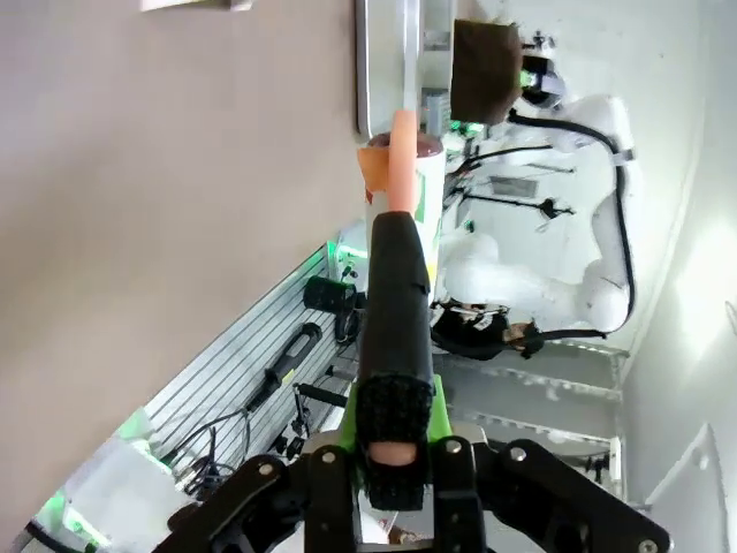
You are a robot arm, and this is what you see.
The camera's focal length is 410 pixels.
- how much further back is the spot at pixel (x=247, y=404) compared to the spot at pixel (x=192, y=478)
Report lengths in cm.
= 18.6
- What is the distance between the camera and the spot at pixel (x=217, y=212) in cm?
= 42.1
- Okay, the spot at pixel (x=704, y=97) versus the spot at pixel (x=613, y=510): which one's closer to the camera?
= spot at pixel (x=613, y=510)
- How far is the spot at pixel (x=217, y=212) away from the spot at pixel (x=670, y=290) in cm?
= 416.8
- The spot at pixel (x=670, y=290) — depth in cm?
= 331.2
